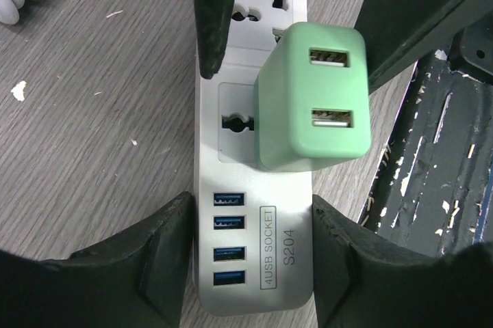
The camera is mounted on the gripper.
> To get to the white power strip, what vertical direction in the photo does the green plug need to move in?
Down.
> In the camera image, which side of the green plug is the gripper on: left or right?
Left.
